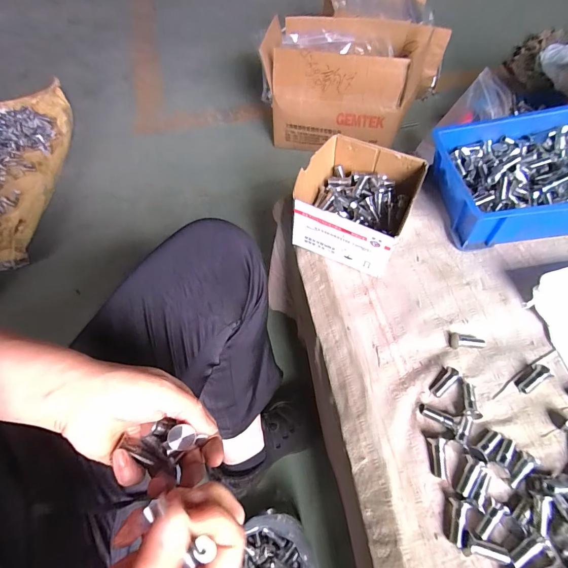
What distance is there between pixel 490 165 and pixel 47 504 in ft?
2.078

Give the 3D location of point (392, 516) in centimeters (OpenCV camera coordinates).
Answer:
(9.9, 21.1, 31.9)

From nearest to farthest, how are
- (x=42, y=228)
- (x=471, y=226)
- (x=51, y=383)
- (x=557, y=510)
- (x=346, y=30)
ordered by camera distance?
1. (x=51, y=383)
2. (x=557, y=510)
3. (x=471, y=226)
4. (x=42, y=228)
5. (x=346, y=30)

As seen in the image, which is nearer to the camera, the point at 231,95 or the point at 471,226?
the point at 471,226

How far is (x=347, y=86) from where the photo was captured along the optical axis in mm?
915

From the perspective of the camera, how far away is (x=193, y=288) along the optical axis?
371 mm

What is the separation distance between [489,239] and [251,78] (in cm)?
110.8

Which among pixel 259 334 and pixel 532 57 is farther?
pixel 532 57

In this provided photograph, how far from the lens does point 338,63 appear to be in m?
0.874

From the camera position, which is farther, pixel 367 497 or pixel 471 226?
pixel 471 226

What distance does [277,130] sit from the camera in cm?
106.7

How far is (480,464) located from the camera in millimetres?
331

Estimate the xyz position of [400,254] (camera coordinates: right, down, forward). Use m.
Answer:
(0.160, -0.041, 0.479)

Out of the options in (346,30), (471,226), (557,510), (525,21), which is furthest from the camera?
(525,21)

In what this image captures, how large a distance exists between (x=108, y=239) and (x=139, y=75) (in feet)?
2.762

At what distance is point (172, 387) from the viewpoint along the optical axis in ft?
0.860

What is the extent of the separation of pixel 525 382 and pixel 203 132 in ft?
3.927

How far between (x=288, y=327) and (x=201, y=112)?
37.36 inches

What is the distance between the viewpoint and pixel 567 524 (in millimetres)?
306

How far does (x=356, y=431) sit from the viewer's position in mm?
364

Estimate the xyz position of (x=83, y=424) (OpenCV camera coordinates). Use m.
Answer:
(-0.145, 0.101, 0.253)

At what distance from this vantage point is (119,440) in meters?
0.262

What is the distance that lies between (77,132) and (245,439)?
47.05 inches
